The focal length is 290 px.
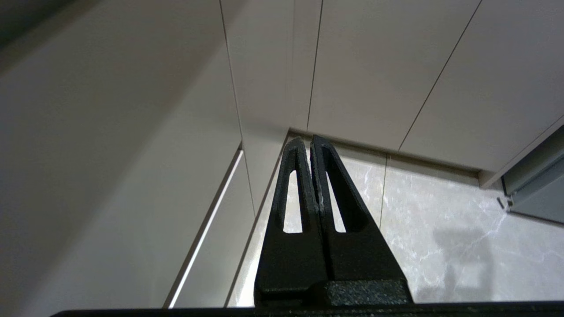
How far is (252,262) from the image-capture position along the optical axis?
0.87m

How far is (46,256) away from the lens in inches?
7.44

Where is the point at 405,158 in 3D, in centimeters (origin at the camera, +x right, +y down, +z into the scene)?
(47.2, -1.2, 107.8)

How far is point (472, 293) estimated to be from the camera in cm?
81.6

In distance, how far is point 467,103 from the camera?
757 mm

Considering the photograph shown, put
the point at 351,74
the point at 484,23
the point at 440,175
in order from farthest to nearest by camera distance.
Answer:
the point at 440,175
the point at 351,74
the point at 484,23

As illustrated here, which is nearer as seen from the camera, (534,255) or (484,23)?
(484,23)

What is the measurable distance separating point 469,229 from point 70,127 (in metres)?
1.09

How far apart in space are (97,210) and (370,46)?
68.5cm

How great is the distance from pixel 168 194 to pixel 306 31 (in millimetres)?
566

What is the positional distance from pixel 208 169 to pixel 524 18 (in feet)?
2.24

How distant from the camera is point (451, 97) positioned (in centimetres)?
75.5

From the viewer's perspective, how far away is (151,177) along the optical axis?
28.5 centimetres

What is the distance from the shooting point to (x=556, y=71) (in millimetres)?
635

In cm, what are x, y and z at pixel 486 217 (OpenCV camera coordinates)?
(69.7, 18.9, 95.3)

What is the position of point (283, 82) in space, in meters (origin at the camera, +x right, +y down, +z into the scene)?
(0.007, -0.204, 0.731)

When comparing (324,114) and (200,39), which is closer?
(200,39)

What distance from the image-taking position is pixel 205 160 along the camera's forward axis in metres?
0.40

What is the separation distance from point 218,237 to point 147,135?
320mm

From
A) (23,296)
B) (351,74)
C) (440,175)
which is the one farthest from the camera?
(440,175)

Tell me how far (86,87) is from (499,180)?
1.24 metres

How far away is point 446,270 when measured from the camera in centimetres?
85.2

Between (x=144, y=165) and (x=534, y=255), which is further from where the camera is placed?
(x=534, y=255)
